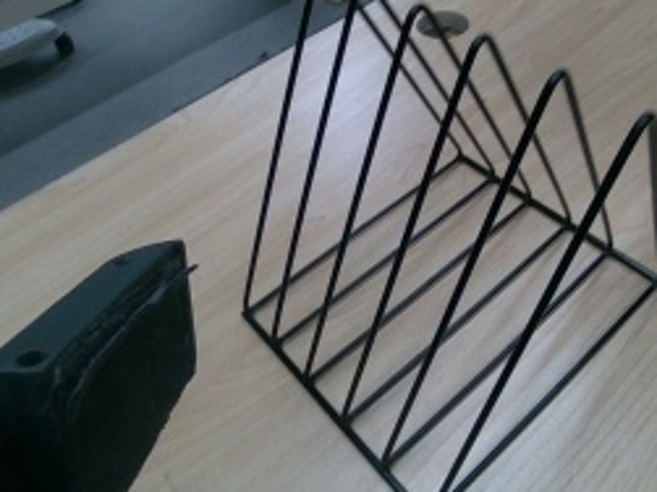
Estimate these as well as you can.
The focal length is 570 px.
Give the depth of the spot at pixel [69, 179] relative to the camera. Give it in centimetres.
45.9
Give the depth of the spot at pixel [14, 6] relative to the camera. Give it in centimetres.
122.5
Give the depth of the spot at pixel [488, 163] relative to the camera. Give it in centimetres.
37.2
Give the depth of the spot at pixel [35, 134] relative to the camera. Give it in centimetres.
153.0
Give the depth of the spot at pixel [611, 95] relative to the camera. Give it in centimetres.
42.6
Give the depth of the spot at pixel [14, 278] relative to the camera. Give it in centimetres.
40.1
